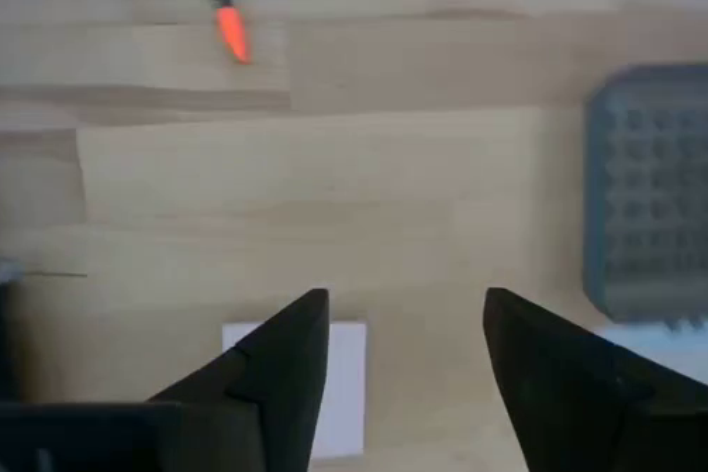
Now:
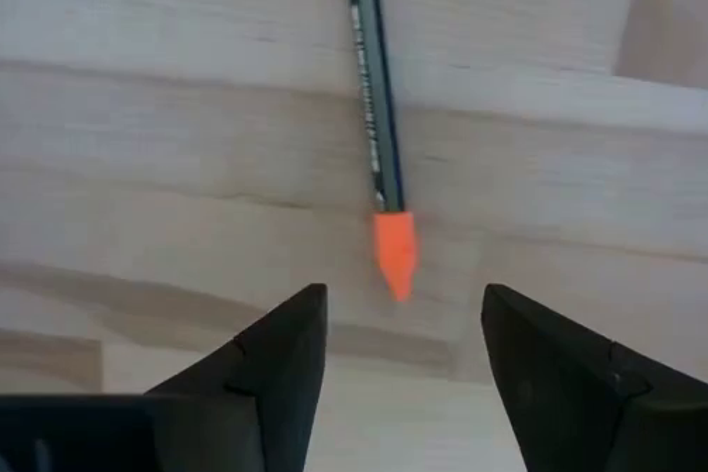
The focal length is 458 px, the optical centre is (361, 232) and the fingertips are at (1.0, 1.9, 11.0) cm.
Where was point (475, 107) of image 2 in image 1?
out of view
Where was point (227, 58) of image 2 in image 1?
out of view
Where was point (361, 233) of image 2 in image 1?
[212, 32]
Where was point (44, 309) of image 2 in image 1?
[39, 113]
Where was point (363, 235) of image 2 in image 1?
[214, 33]
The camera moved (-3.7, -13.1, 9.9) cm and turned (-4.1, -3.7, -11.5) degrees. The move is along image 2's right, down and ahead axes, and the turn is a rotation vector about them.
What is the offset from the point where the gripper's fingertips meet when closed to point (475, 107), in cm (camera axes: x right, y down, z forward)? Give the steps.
Match in image 1: out of view, so can't triangulate
Depth ≈ 12.2 cm
Right of the camera = (x - centre x) · depth / focal length = (475 - 361) · 12.2 / 458 = 3.0 cm
Down from the camera = (y - centre y) · depth / focal length = (107 - 232) · 12.2 / 458 = -3.3 cm
Offset = (right, down, depth) - fingertips = (3.0, -3.3, 12.2) - (1.0, 1.9, 11.0) = (2.0, -5.2, 1.2) cm
Would the fingertips close on that exact spot? no
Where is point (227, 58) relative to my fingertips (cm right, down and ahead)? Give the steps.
Match in image 1: out of view, so can't triangulate
Depth ≈ 11.9 cm
Right of the camera = (x - centre x) · depth / focal length = (227 - 361) · 11.9 / 458 = -3.5 cm
Down from the camera = (y - centre y) · depth / focal length = (58 - 232) · 11.9 / 458 = -4.5 cm
Offset = (right, down, depth) - fingertips = (-3.5, -4.5, 11.9) - (1.0, 1.9, 11.0) = (-4.5, -6.4, 0.9) cm
Would the fingertips close on that exact spot? no
